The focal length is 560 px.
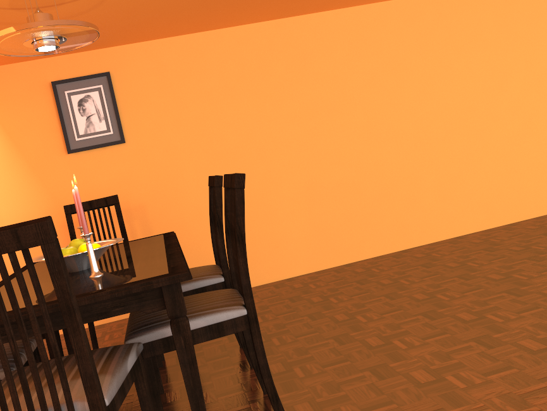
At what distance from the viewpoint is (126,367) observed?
137cm

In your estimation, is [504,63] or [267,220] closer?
[267,220]

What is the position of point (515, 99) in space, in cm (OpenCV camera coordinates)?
(175, -77, 412)

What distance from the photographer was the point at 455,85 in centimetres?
402

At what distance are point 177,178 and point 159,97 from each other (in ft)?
1.75

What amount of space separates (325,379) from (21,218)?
233cm

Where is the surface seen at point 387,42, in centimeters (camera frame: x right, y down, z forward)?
(79, -113, 390)

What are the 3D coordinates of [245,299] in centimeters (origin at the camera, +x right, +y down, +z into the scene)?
(-8, 28, 170)

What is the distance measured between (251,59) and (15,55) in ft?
5.55

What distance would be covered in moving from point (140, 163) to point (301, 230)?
117 cm

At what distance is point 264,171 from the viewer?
3.76 meters

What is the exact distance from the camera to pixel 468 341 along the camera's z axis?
2.13m

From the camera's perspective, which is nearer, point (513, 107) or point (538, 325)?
point (538, 325)

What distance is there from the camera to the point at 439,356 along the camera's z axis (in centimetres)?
204

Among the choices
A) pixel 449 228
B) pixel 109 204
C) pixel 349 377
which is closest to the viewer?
pixel 349 377

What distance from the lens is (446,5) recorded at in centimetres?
398

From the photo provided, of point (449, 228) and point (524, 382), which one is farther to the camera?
point (449, 228)

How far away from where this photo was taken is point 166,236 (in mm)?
2496

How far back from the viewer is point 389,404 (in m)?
1.76

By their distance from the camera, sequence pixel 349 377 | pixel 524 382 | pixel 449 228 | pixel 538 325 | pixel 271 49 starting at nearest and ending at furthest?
pixel 524 382, pixel 349 377, pixel 538 325, pixel 271 49, pixel 449 228

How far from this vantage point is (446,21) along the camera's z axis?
13.1 ft

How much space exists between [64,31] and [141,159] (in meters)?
1.47

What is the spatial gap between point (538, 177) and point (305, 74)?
190 cm
